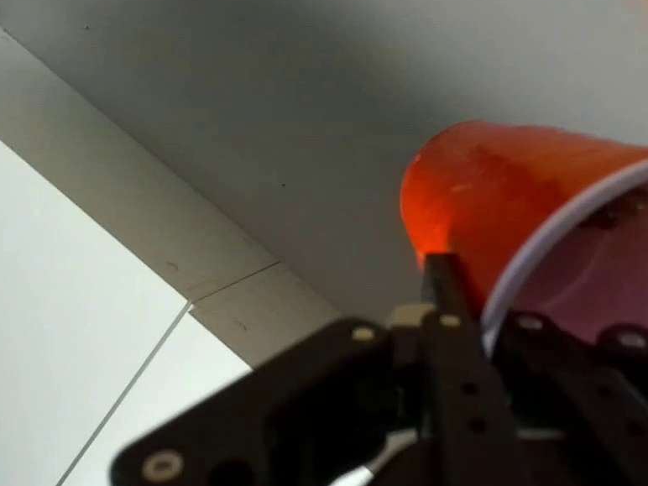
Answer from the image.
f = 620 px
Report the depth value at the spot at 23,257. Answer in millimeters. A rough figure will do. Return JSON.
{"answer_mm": 714}
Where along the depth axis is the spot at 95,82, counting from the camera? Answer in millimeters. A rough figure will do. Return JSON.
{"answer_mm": 1009}
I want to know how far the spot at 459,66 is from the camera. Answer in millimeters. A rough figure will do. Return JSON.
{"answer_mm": 817}
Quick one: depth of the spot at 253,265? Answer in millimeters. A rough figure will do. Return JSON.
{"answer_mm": 860}
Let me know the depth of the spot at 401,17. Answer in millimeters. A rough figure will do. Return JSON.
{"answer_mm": 835}
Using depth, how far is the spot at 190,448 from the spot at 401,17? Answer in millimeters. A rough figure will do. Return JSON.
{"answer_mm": 828}
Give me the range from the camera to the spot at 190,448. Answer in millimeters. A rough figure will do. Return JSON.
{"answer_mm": 90}
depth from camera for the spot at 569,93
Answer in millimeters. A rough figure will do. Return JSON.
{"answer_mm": 777}
